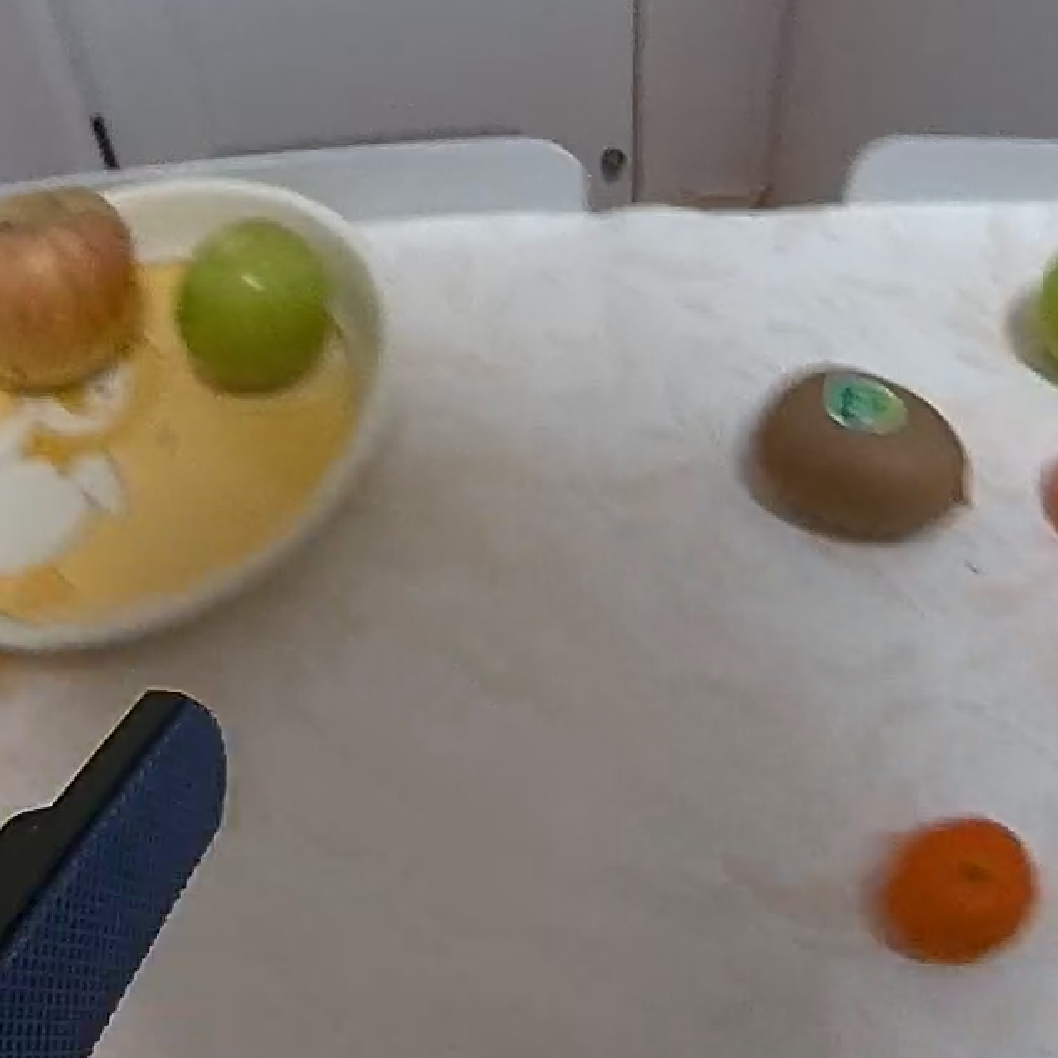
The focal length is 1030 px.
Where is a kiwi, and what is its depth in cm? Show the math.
Position in the image: (858, 453)
Endpoints: (753, 420), (966, 501)
Size in the image = sqrt((966 - 753)**2 + (501 - 420)**2) = 228 px
True size ~ 6.6 cm
Distance from the camera = focal length * true size / size in the image = 1030 * 6.6 / 228 = 29.8 cm
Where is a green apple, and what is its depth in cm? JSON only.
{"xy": [256, 305], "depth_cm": 29.8}
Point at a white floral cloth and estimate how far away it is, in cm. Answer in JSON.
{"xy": [537, 726], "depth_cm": 25.9}
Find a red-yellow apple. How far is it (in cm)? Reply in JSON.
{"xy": [39, 281], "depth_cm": 28.0}
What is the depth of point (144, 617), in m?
0.237
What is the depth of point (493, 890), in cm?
22.9
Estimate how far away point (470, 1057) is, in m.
0.201
